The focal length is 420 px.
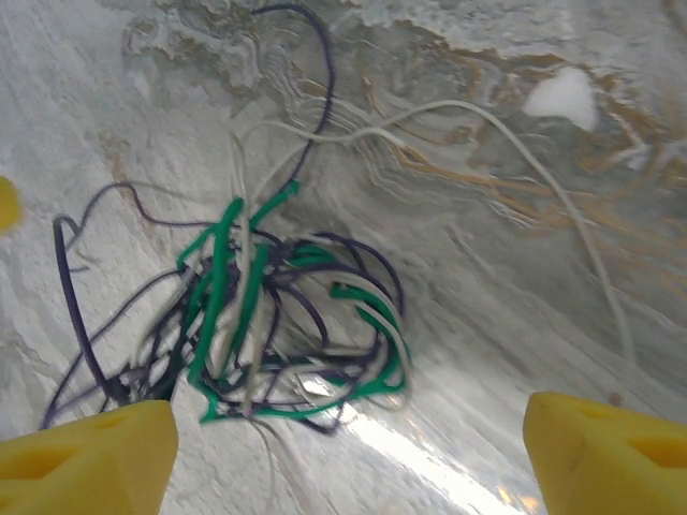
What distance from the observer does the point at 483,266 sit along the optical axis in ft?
0.455

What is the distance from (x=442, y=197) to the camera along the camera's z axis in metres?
0.146

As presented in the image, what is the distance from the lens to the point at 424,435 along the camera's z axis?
0.144m

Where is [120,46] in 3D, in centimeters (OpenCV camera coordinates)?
(-12.3, -11.6, 22.8)

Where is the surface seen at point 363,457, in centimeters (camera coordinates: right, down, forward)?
(0.7, 7.4, 15.4)

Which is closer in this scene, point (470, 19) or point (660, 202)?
point (660, 202)

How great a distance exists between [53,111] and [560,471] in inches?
12.16

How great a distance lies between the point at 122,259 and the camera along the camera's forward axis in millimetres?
218

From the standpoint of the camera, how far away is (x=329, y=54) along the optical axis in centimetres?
16.9

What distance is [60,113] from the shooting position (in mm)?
250

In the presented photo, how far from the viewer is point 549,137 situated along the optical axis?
0.433ft

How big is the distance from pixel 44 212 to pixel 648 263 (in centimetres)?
30.2

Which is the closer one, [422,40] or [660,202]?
[660,202]

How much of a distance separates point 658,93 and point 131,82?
23.4 cm

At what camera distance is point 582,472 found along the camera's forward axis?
0.073 m

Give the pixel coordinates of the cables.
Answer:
[274, 322]

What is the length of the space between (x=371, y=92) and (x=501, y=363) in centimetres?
10.8
